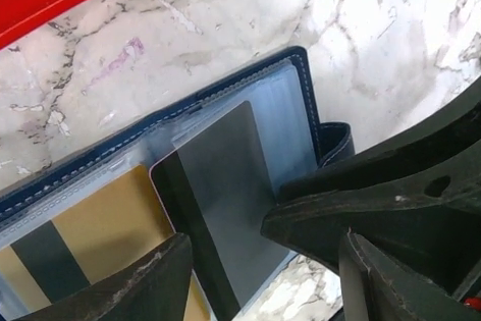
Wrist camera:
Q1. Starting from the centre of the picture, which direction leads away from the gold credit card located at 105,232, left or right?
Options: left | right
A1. right

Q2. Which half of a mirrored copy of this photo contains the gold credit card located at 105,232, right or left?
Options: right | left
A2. right

